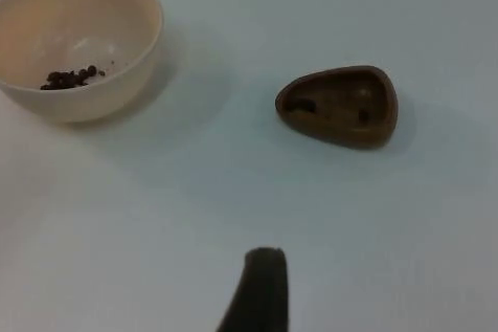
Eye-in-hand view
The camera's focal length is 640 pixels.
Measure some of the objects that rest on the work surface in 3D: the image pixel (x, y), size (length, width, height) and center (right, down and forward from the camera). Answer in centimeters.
- brown wooden bowl: [354, 106]; [9.2, 6.9, 2.4]; [6.9, -4.6, 50.4] cm

